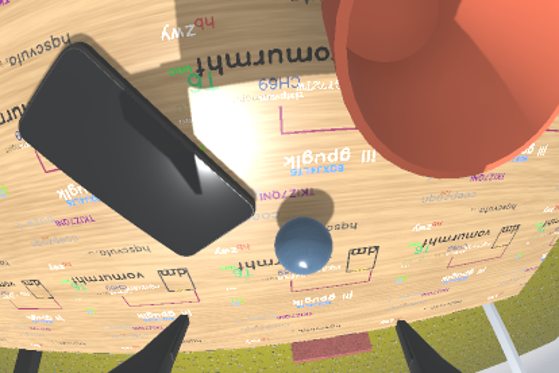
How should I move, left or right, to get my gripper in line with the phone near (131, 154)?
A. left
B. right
A
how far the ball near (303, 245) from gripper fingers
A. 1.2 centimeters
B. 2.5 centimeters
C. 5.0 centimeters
C
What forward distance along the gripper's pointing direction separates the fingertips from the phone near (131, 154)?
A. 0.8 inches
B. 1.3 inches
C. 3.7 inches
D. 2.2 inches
B
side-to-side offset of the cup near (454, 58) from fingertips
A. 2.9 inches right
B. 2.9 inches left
A
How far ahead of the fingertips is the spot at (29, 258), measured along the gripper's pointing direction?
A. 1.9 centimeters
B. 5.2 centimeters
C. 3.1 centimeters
B
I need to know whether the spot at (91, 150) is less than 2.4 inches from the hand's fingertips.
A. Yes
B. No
B
